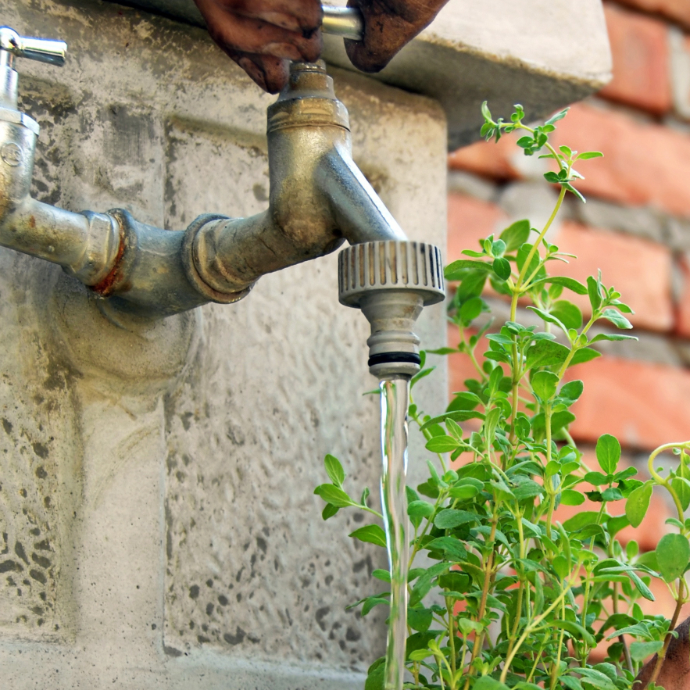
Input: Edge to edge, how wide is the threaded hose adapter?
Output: 35 mm
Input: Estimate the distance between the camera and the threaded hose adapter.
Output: 770 mm
